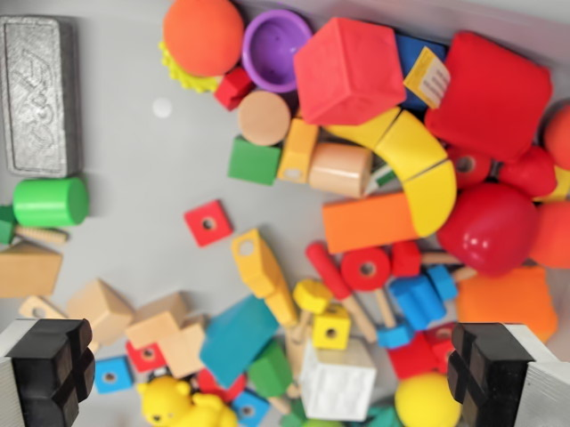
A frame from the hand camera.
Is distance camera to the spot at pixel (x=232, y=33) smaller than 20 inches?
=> yes
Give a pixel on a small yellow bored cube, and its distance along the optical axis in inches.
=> (x=329, y=327), 16.8 inches
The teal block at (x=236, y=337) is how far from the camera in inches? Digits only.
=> 16.5
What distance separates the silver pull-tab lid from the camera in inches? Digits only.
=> not found
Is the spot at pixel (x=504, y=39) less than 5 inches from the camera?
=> no
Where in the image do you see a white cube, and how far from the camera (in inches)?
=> (x=337, y=382), 16.2 inches
